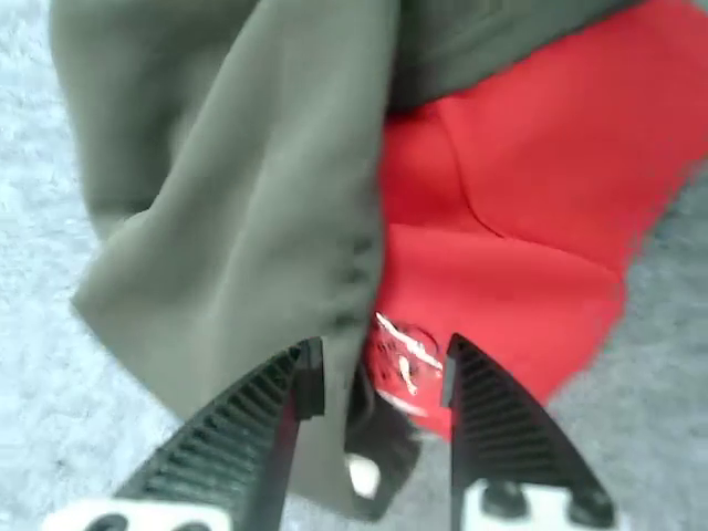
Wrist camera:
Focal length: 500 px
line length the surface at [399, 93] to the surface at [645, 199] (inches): 4
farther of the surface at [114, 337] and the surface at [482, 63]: surface at [114, 337]
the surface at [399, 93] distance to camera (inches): 6
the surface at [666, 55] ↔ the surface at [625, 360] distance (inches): 4
